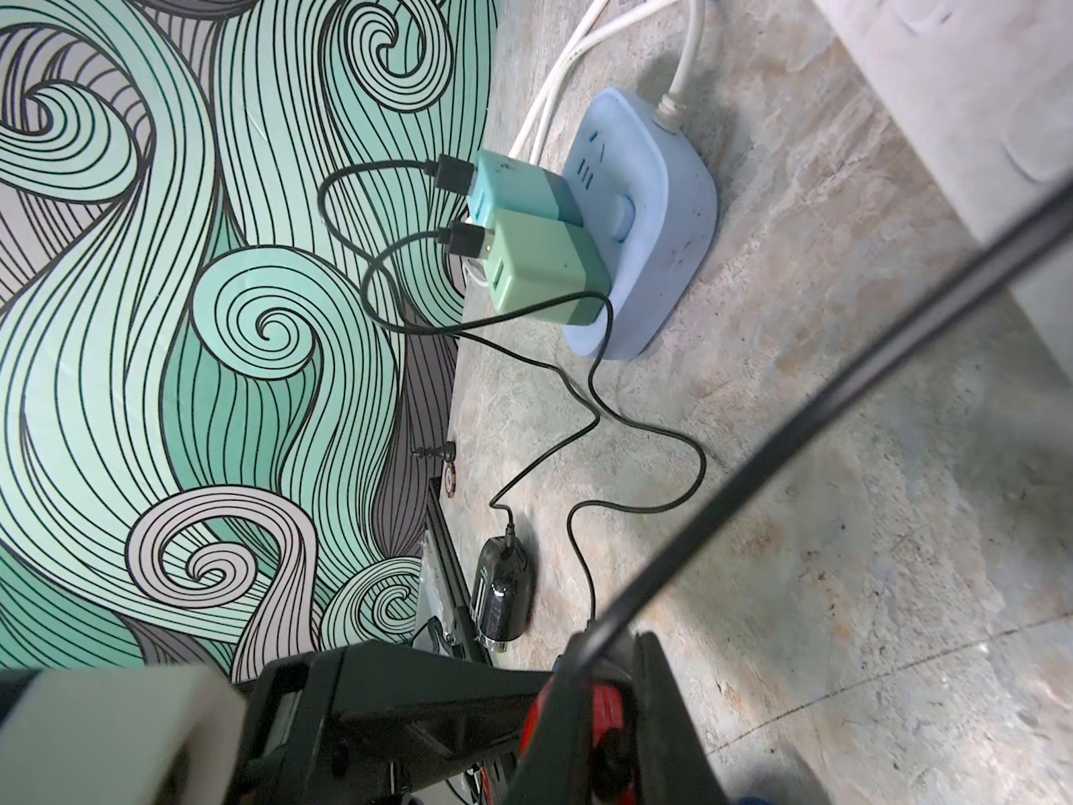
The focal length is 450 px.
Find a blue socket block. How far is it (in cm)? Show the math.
Pixel: (512, 186)
Endpoints: (471, 189), (568, 187)
Size in pixels = sqrt((568 - 471)^2 + (189 - 187)^2) = 97 px
Real size: about 4.7 cm
Depth = focal length * real size / size in pixels = 450 * 4.7 / 97 = 21.8 cm
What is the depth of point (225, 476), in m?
0.512
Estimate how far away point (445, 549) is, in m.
0.540
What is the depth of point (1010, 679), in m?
0.101
